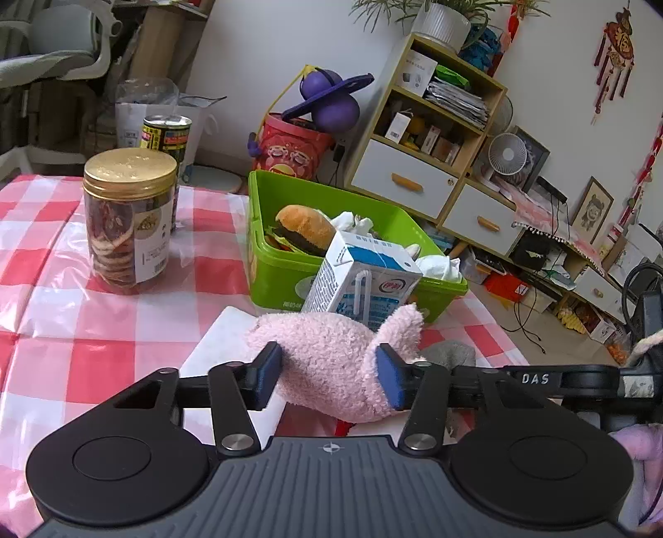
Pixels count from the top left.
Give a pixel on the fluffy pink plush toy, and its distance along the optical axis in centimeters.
column 332, row 356, 12.7 cm

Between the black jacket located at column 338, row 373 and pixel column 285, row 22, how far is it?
I'd need a view that shows the black jacket, and this one doesn't.

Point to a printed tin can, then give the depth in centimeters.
column 166, row 137, 24.7 cm

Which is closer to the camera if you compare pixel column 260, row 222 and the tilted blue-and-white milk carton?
The tilted blue-and-white milk carton sits closer.

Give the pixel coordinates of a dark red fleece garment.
The camera can't see the dark red fleece garment from here.

